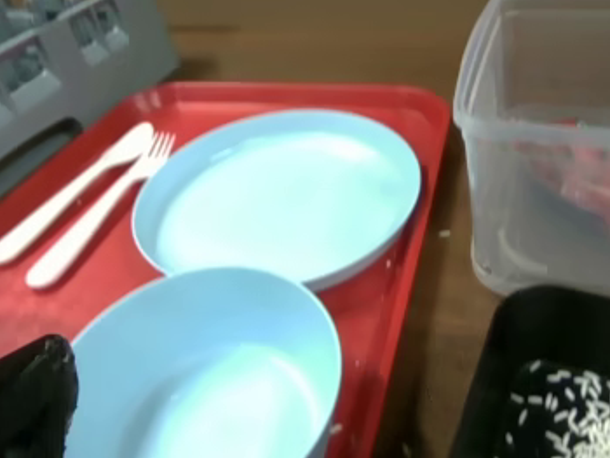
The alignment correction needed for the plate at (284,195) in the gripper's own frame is 4.3 cm to the left and 11.2 cm down.
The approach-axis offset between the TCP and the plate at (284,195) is 26.5 cm.
